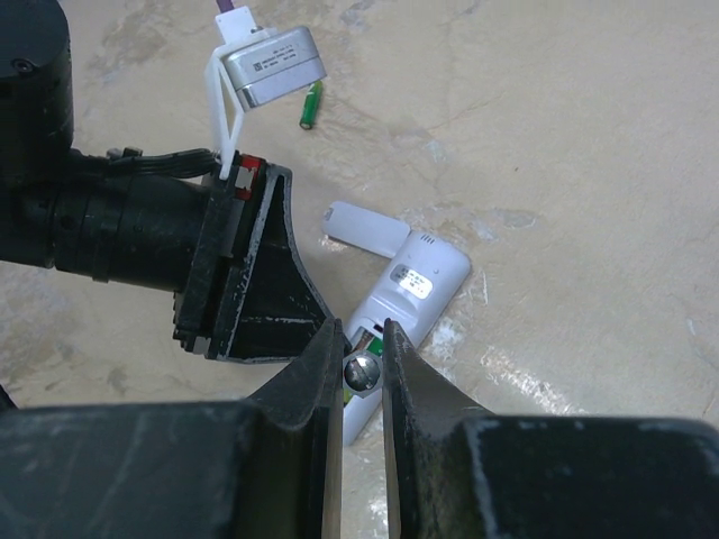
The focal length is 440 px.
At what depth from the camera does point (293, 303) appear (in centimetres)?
22.9

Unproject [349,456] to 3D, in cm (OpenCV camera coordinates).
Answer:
(-1.1, 10.9, 26.7)

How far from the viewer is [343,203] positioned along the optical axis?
1.030ft

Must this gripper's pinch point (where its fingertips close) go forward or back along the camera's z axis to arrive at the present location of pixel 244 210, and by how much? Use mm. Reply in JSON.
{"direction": "forward", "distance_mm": 55}

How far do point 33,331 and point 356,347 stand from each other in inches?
11.02

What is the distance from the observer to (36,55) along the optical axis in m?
0.13

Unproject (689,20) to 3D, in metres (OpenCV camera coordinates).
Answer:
(0.224, -0.178, 0.305)

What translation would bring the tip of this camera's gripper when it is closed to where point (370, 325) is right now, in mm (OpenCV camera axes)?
(2, 12, 120)

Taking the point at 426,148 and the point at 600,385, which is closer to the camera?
the point at 600,385

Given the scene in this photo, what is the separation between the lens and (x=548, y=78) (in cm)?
31.7

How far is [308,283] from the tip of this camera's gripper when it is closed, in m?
0.09

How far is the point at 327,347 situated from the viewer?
4.42 inches

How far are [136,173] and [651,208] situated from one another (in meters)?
0.29

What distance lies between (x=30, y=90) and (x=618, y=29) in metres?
0.36

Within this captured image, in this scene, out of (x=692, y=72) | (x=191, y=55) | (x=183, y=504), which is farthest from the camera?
(x=191, y=55)

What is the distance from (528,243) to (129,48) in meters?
0.43

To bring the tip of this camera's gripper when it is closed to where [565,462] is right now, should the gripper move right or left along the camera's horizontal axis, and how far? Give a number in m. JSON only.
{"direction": "right", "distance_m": 0.016}

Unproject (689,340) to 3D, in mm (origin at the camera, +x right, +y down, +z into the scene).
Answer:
(178, 36, 243)

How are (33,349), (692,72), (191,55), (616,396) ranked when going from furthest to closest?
(191,55) > (33,349) > (692,72) > (616,396)

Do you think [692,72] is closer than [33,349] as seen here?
Yes

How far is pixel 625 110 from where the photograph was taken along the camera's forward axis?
0.968ft

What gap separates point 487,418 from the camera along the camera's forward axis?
0.03 m

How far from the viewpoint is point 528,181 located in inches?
11.62

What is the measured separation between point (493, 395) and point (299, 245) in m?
0.17

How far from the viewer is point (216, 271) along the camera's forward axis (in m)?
0.20

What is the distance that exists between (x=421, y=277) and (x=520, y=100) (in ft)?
0.52

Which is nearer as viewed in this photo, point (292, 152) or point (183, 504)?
point (183, 504)
